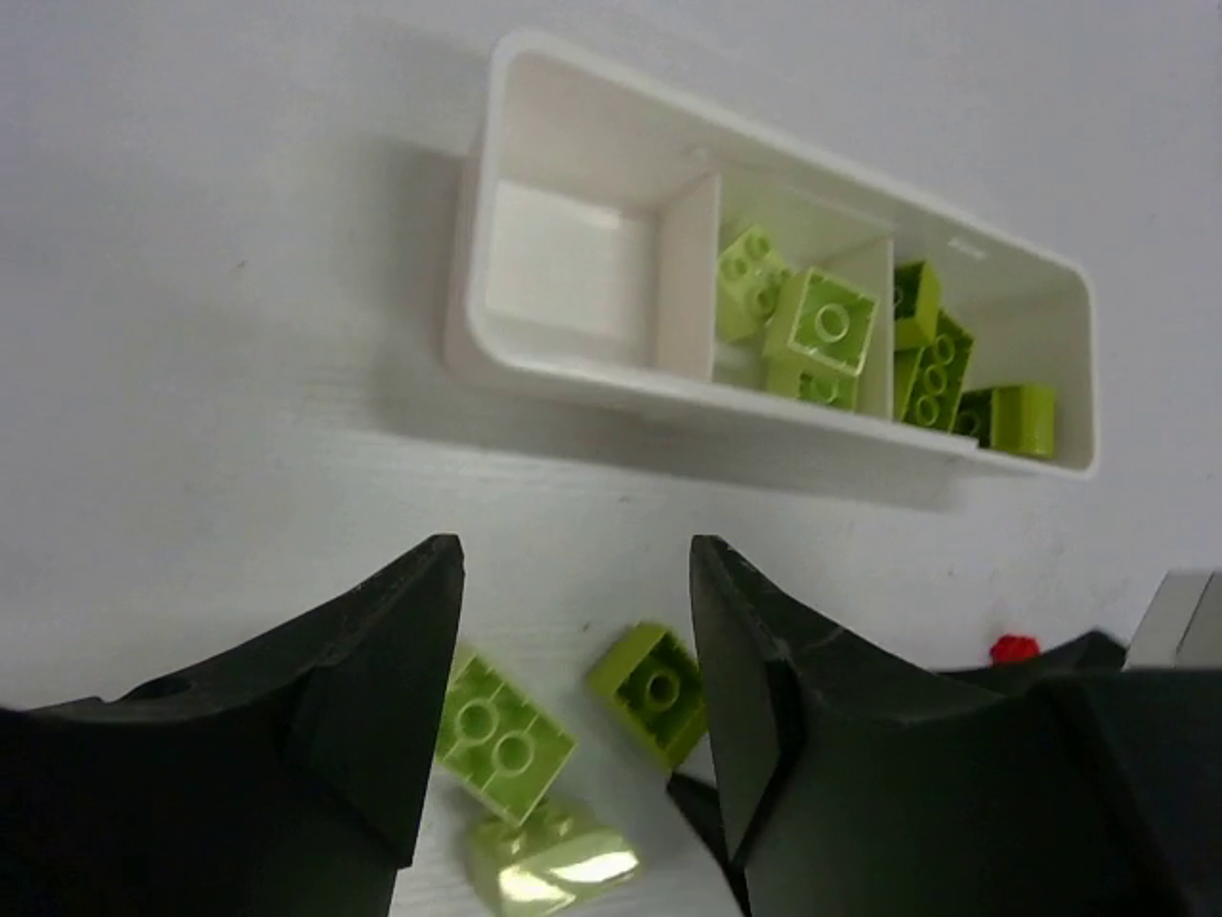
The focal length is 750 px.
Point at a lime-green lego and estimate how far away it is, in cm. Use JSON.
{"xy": [646, 677], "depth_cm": 25.3}
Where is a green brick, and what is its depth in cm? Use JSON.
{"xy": [753, 272], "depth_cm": 28.7}
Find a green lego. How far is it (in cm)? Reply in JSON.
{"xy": [548, 864], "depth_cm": 21.9}
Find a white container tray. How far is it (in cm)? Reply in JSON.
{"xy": [608, 180], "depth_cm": 26.7}
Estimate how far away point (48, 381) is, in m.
0.199
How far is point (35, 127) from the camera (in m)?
0.203
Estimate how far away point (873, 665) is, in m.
0.082
